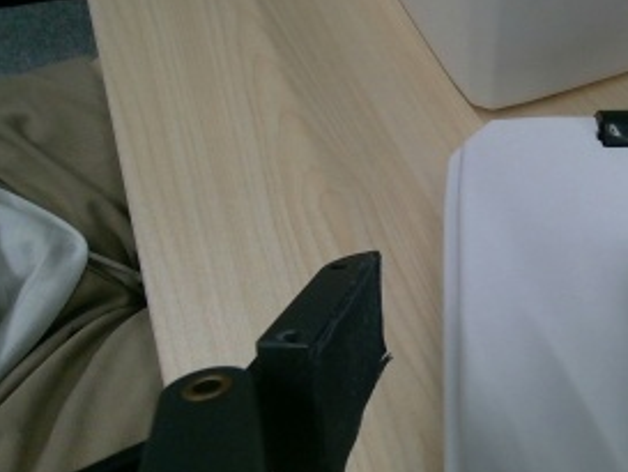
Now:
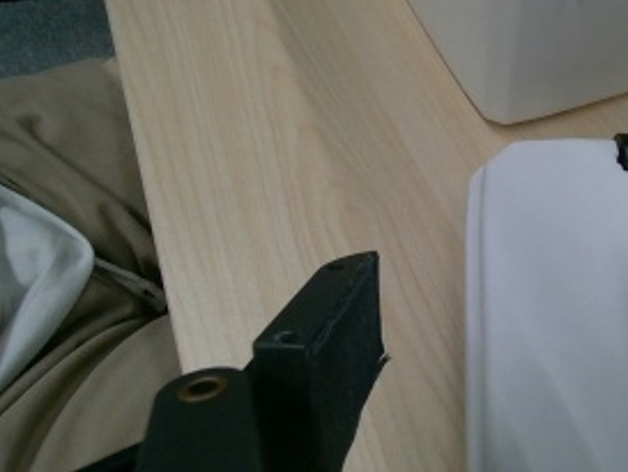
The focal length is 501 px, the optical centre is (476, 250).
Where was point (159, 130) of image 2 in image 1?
[140, 119]
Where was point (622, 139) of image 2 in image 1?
[602, 116]
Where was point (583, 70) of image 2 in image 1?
[563, 49]
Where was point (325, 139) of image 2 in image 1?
[306, 125]
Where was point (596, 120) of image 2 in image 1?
[582, 103]
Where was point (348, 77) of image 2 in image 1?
[330, 63]
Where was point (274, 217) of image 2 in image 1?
[254, 203]
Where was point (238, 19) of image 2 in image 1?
[219, 9]
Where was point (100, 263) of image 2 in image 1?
[93, 256]
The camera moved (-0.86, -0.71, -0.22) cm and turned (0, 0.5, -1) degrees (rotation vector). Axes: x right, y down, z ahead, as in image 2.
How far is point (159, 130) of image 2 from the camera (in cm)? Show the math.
Same point in image 1: (140, 119)
Lens distortion: small
Without the rotation = (140, 119) rotated by (0, -0.5, 1) degrees = (136, 112)
Shift in x = 136 - 159 = -23 px
Pixels from centre = 136 - 476 = -340 px
Depth = (focal length × move right - pixels from centre × move ahead) / shift = (501 × (-0.86) - (-340) × (-0.22)) / (-23) = (-430.86 - 74.8) / (-23) = -505.66 / (-23) = 22.0 cm
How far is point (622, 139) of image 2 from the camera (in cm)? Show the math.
Same point in image 1: (602, 116)
Lens distortion: small
Without the rotation = (602, 116) rotated by (0, -0.5, 1) degrees = (600, 118)
Shift in x = 600 - 622 = -22 px
Pixels from centre = 600 - 476 = 124 px
Depth = (focal length × move right - pixels from centre × move ahead) / shift = (501 × (-0.86) - 124 × (-0.22)) / (-22) = (-430.86 - (-27.28)) / (-22) = -403.58 / (-22) = 18.3 cm
